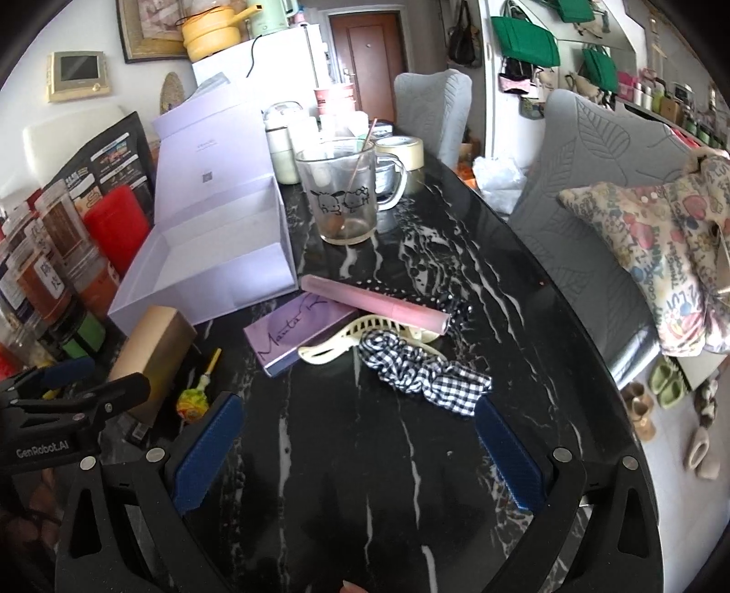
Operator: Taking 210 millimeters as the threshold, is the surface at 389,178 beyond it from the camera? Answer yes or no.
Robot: Yes
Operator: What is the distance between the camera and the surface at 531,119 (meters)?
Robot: Somewhere near 1.373 meters.
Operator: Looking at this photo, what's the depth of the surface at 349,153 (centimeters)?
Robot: I'd estimate 29.6 centimeters.
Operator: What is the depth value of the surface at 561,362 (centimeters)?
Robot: Roughly 18.2 centimeters.
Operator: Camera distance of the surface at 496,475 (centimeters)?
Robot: 14.0 centimeters or so.
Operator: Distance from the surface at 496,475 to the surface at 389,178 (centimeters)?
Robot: roughly 37.9 centimeters
